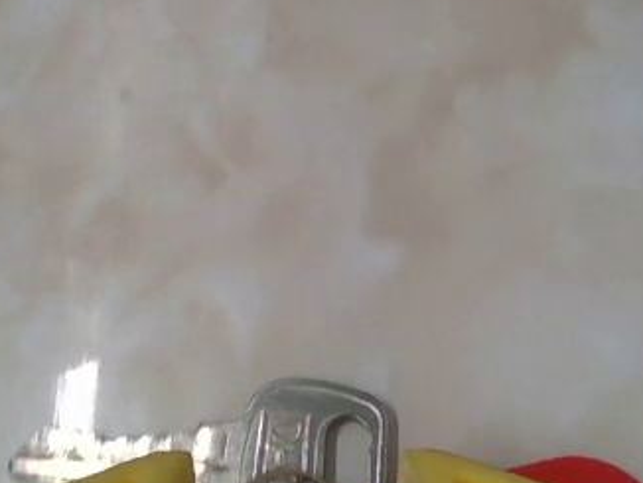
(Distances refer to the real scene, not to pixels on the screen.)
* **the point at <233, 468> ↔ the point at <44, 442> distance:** 2.9 centimetres.
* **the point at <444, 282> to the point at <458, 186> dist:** 1.6 centimetres.
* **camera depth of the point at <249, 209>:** 12.4 centimetres.
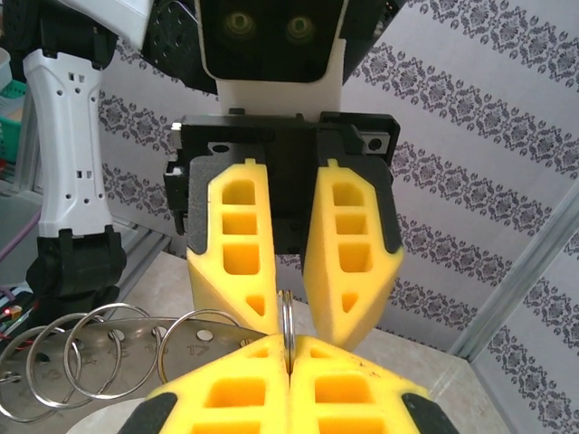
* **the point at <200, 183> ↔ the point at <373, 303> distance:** 6.9 centimetres.
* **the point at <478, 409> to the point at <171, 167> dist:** 73.8 centimetres.
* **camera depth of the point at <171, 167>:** 15.6 centimetres.
